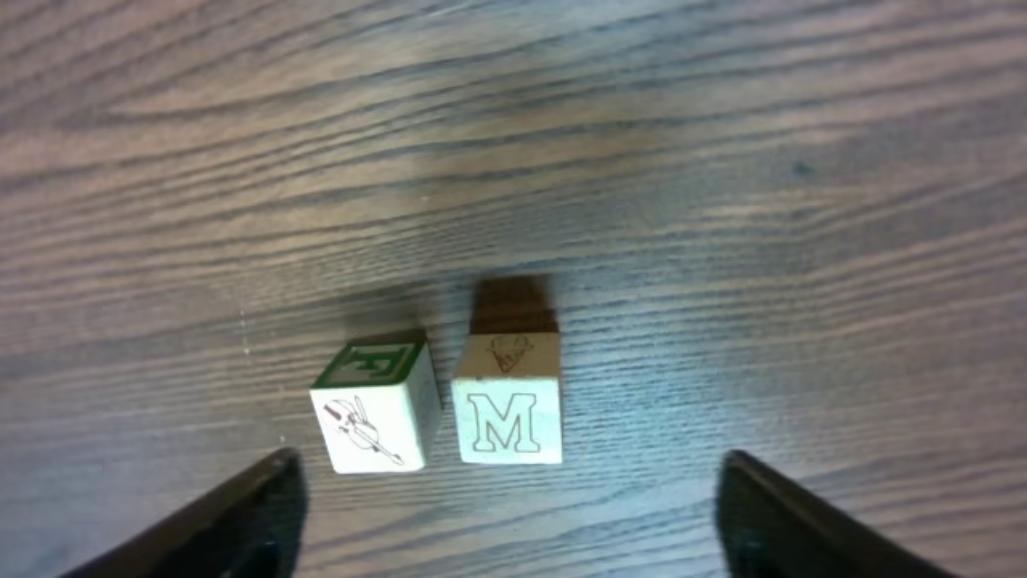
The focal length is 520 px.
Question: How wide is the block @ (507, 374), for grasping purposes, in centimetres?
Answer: 2.9 cm

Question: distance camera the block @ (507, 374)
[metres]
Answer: 0.145 m

